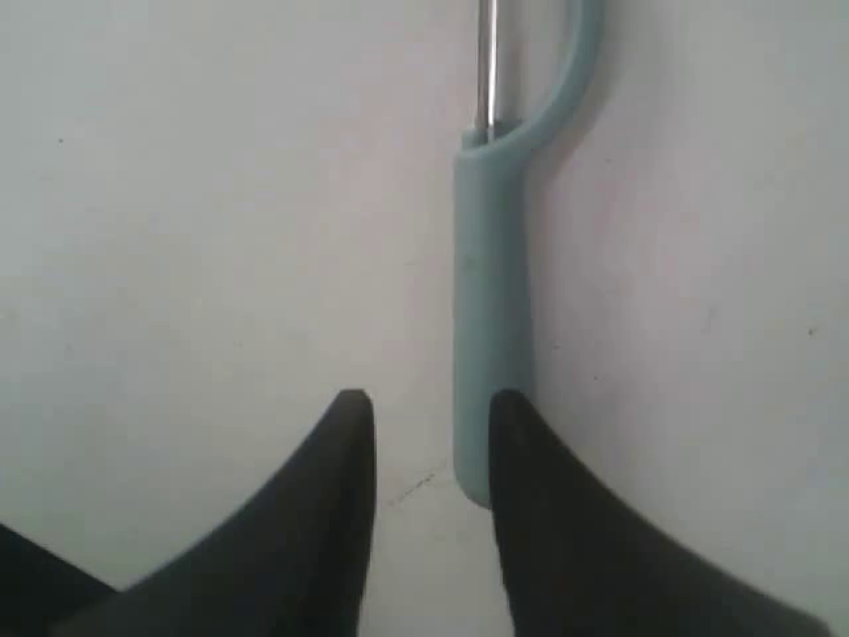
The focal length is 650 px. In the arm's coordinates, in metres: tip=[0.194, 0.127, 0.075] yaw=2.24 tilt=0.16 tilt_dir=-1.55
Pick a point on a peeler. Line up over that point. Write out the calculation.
Peeler: at (491, 293)
Going straight down, the gripper lands at: (452, 360)
Gap right in the image ≈ 0.009 m
Gap up in the image ≈ 0.021 m
Image right, in the arm's axes = (cos(yaw), sin(yaw)) = (cos(2.24), sin(2.24)) = (-0.620, 0.784)
Image up, in the arm's axes = (-sin(yaw), cos(yaw)) = (-0.784, -0.620)
Move = gap right * image right + gap up * image up = 0.009 * (-0.620, 0.784) + 0.021 * (-0.784, -0.620) = (-0.022, -0.006) m
New position = tip + move = (0.194, 0.127) + (-0.022, -0.006) = (0.172, 0.121) m
Length of the move = sqrt((-0.022)^2 + (-0.006)^2) = 0.023 m
Lined up before the move (within 0.02 m)? 0.023 >= 0.02, so no
